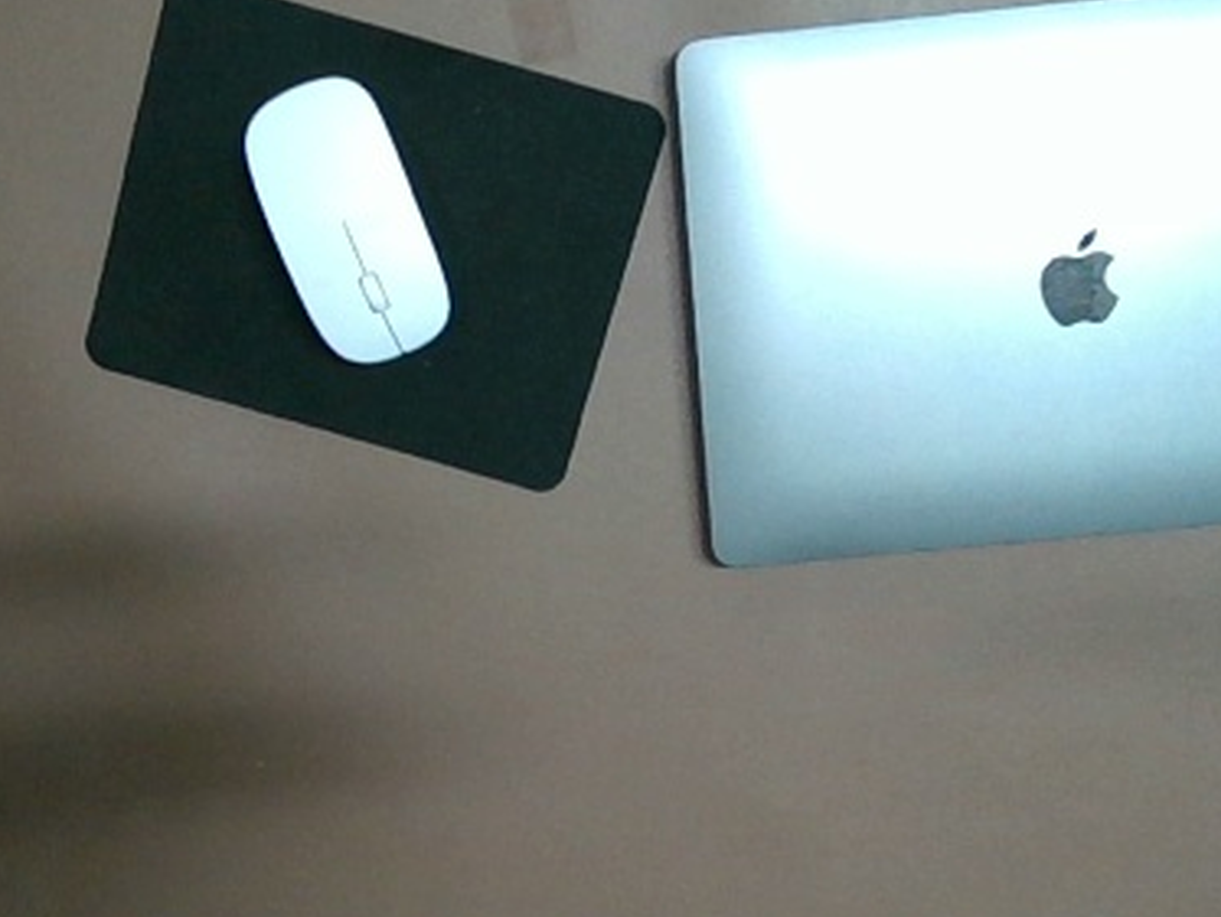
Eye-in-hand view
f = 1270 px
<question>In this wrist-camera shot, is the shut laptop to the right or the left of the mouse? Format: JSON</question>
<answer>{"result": "right"}</answer>
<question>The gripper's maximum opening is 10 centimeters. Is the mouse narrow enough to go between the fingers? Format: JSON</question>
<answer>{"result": true}</answer>
